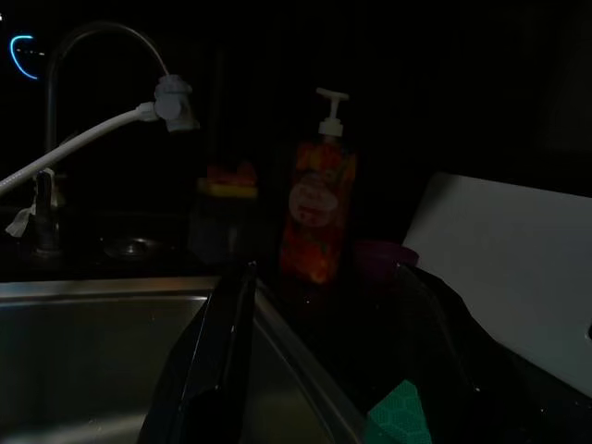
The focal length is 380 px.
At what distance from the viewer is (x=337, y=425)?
1.002 ft

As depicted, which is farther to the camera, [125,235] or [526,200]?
[125,235]

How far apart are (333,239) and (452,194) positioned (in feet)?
0.672

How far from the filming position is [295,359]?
1.264 ft

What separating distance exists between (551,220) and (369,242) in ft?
0.801

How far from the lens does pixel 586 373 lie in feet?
1.313

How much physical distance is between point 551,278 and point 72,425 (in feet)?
2.039

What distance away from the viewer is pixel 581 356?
1.333 ft

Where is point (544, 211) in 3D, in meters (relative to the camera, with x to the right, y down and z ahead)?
(0.313, -0.003, 0.467)

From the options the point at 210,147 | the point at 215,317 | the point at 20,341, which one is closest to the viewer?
the point at 215,317

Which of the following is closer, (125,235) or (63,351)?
(63,351)

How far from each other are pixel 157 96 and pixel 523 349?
1.704 feet

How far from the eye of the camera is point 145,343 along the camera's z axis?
0.491 m

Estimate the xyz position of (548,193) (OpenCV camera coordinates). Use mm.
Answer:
(320, -25, 470)

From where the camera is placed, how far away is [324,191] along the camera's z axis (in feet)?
1.708

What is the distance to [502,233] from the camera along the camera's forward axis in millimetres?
500

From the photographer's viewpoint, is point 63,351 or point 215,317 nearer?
point 215,317

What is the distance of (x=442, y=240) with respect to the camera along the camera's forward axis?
569 mm

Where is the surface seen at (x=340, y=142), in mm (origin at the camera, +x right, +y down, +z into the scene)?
(62, -100, 523)

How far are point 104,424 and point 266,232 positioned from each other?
0.338 m

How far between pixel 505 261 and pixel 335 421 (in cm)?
32.3

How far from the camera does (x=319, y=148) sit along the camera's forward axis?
20.42 inches

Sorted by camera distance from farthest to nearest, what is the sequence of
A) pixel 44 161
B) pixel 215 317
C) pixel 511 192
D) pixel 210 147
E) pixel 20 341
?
pixel 210 147 → pixel 511 192 → pixel 20 341 → pixel 44 161 → pixel 215 317
